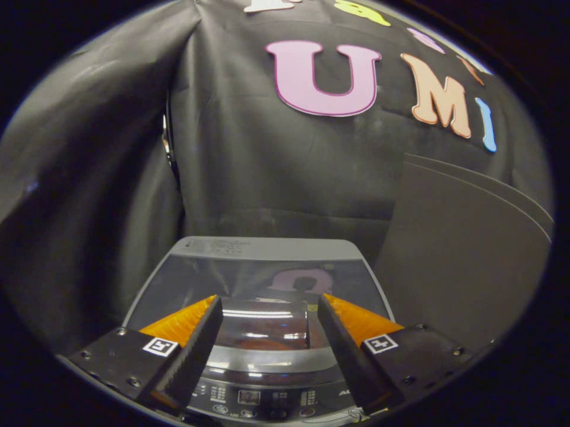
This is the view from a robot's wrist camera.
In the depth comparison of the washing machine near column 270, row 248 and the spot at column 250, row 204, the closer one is the washing machine near column 270, row 248.
